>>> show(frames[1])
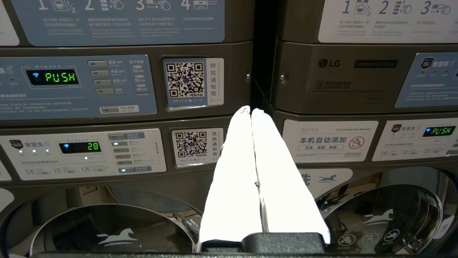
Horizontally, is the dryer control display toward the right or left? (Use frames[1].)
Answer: Left.
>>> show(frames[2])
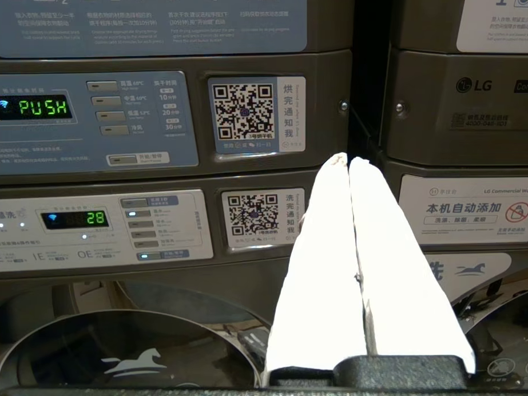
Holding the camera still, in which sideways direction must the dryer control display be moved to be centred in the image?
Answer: Right.
